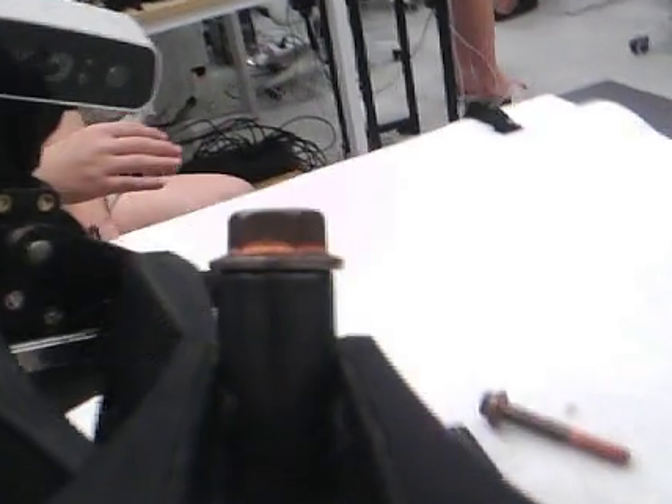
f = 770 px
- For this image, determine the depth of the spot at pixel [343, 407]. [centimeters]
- 10.6 cm
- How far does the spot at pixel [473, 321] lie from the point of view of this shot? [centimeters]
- 51.9 cm
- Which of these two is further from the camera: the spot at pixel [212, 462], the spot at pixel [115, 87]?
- the spot at pixel [115, 87]
